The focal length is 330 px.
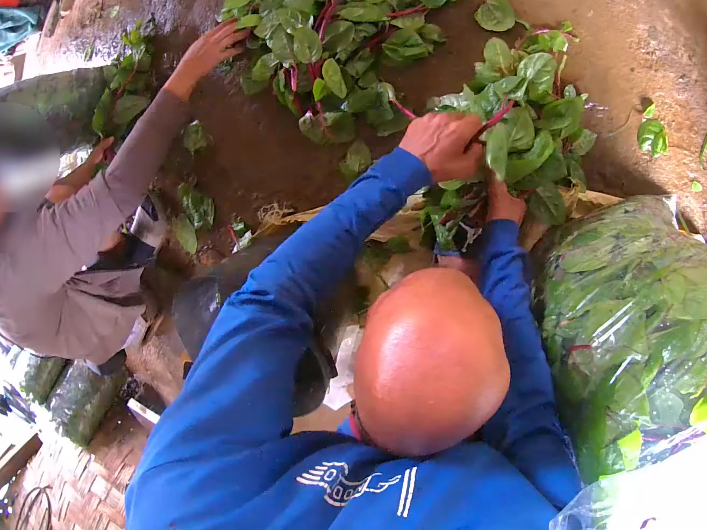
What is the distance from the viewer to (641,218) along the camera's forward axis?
36.1cm

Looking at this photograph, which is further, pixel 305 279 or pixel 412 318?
pixel 305 279

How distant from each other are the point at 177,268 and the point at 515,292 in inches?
33.20

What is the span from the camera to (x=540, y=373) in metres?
0.314

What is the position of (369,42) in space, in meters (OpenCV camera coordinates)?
(0.014, -0.372, 0.463)

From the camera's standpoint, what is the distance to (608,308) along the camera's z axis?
27.2 cm

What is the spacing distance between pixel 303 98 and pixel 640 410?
639mm

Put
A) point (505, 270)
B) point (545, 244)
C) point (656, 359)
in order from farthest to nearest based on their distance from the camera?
point (545, 244)
point (505, 270)
point (656, 359)

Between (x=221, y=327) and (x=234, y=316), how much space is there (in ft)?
0.057

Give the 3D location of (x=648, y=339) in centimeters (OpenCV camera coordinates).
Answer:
(25.4, 6.9, 19.6)

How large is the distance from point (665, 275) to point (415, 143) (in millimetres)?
332

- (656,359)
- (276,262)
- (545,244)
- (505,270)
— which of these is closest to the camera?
(656,359)

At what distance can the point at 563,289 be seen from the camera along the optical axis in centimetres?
36.1

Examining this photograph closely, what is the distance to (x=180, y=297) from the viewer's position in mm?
900

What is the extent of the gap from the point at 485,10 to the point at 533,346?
0.535m

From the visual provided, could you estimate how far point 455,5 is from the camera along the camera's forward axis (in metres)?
0.417

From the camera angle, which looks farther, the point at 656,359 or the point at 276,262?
the point at 276,262

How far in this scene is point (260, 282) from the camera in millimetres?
328

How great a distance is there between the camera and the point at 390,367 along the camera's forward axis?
183 mm

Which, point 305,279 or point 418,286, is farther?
point 305,279

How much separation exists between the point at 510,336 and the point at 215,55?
0.710 metres

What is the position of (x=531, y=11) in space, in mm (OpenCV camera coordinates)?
(287, -445, 380)

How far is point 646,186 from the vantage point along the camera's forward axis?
1.398ft
